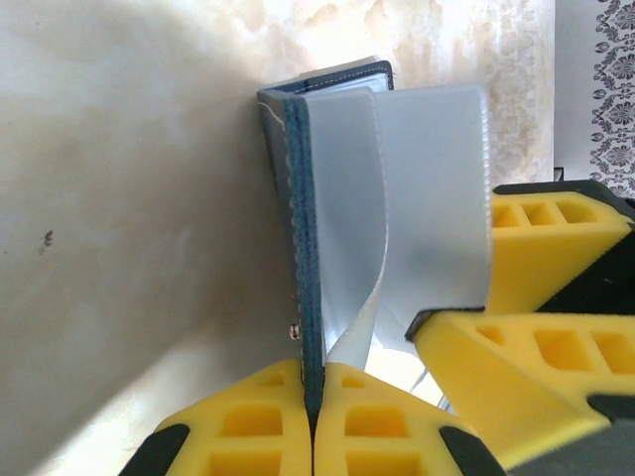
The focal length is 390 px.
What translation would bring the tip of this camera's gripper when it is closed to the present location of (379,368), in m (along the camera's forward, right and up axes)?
(0.104, 0.034, -0.030)

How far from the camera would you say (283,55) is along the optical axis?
0.428 ft

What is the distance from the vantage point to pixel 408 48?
195mm

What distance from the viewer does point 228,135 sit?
116 mm

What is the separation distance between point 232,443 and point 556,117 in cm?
65.6

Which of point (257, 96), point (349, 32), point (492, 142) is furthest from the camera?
point (492, 142)

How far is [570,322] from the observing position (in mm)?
93

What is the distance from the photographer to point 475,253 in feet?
0.324

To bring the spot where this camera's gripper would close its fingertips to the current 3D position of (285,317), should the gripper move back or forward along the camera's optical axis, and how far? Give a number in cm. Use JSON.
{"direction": "forward", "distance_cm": 4.8}

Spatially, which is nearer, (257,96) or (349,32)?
(257,96)

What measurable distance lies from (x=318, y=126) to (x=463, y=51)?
0.692 feet

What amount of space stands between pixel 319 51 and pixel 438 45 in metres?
0.113

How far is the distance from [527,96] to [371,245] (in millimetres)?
385

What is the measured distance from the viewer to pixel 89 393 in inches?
3.58

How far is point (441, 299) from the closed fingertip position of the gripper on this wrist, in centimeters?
4.0

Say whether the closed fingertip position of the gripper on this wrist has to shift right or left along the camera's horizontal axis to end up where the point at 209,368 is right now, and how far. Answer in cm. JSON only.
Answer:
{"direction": "left", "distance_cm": 3.1}

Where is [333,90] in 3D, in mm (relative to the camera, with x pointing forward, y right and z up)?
(143, 8, 55)

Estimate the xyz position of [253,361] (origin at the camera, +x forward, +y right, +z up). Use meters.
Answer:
(0.131, -0.019, -0.040)

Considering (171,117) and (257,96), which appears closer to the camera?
(171,117)

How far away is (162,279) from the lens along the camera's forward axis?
0.103 m

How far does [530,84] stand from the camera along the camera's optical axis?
0.399 metres

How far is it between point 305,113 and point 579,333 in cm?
8.1

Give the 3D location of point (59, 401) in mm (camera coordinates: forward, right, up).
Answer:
(86, -56, -36)

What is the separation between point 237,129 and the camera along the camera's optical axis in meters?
0.118

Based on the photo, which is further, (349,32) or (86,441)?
(349,32)

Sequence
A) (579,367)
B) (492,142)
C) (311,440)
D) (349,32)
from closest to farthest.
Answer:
(311,440) < (579,367) < (349,32) < (492,142)

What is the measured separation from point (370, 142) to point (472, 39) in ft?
0.747
